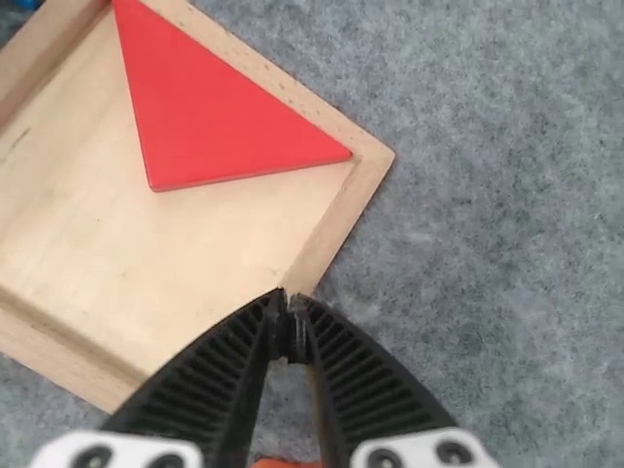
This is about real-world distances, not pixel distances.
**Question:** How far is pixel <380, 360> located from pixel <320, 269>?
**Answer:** It comes to 2.2 inches.

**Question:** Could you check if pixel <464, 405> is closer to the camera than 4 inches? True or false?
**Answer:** False

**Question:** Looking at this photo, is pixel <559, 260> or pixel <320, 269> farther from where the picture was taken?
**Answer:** I'd go with pixel <559, 260>.

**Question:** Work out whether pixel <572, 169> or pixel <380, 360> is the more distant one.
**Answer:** Pixel <572, 169>, it's more distant.

